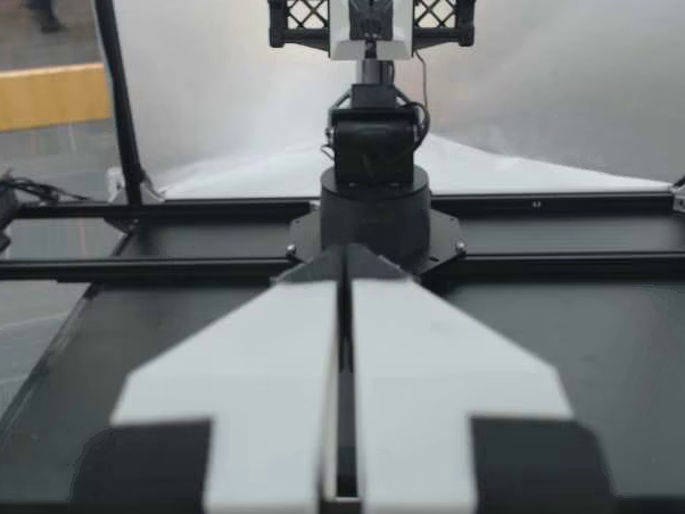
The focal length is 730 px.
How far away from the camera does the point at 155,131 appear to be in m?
1.059

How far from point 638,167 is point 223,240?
64.7cm

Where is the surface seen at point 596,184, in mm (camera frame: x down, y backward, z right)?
(-103, -1039, 363)

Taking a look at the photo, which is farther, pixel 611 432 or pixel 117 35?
pixel 117 35

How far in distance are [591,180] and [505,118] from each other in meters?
0.177

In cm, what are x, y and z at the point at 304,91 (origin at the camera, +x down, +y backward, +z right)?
(-25.4, -111.6, -5.8)

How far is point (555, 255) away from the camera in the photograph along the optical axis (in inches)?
30.44

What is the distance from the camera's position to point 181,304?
72.8 cm

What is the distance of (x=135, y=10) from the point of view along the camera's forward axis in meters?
0.980

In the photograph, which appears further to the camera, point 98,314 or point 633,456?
point 98,314

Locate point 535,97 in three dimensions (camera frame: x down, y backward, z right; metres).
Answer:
(-0.245, -1.119, 0.296)

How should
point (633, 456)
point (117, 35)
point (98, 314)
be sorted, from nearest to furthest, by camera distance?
point (633, 456) → point (98, 314) → point (117, 35)

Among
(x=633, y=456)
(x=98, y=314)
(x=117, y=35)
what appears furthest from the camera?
(x=117, y=35)

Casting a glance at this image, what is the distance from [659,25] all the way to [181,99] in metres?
0.681

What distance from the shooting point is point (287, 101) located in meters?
1.116

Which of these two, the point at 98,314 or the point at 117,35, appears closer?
the point at 98,314

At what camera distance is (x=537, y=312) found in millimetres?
707

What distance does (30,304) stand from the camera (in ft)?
6.314

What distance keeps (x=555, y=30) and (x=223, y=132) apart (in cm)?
51.2

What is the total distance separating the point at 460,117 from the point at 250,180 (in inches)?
14.14

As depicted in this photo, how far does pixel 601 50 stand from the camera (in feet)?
3.469

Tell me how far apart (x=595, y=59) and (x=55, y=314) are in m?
1.453

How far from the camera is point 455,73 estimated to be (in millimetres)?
1144
